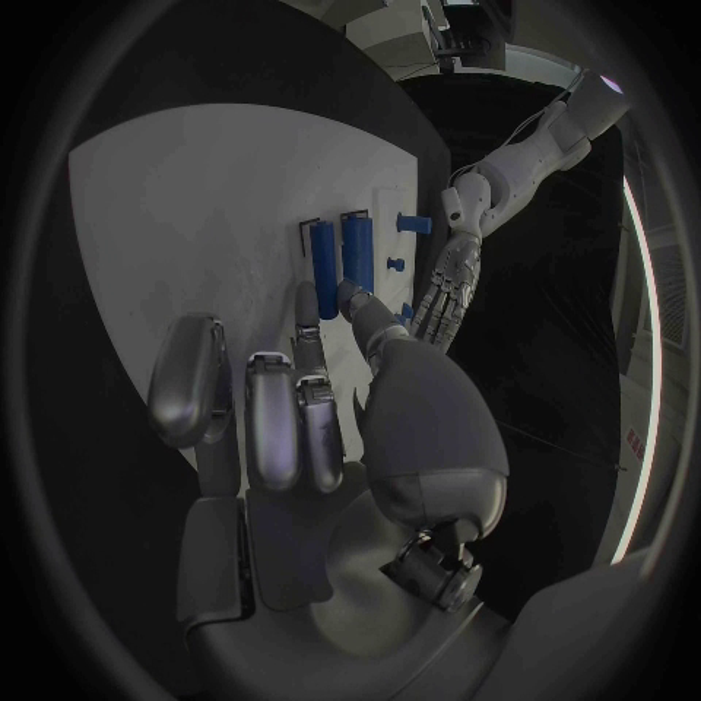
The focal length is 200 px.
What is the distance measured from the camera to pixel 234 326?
0.361 ft

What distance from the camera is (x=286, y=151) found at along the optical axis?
106mm

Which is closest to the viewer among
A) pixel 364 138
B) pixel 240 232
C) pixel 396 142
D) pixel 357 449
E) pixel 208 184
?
pixel 208 184

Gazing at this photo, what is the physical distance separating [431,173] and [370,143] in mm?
272

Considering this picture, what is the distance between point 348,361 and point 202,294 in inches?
5.91

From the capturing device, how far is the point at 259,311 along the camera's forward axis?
0.122m

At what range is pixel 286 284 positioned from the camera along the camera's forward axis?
0.444 feet

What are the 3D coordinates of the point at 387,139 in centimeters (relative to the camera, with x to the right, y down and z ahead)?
(5.3, -21.4, 19.2)

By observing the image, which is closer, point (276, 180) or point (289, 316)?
point (276, 180)

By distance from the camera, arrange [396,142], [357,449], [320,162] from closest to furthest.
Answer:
1. [320,162]
2. [396,142]
3. [357,449]

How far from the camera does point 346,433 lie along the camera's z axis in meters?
0.262

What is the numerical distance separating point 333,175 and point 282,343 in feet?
0.396

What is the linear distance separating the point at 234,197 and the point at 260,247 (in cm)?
3.0

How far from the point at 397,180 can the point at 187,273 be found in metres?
0.263

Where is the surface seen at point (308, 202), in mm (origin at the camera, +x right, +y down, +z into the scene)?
(-28, -89, 131)

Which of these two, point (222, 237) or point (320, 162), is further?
point (320, 162)

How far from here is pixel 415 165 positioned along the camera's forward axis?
267 mm

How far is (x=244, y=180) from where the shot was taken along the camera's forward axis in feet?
0.299

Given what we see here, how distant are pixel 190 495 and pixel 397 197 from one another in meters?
0.338

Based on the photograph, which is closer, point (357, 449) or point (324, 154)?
point (324, 154)

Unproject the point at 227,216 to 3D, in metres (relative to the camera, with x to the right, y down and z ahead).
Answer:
(-0.067, -0.060, 0.090)

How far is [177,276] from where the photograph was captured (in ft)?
0.251

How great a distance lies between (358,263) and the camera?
0.152 m
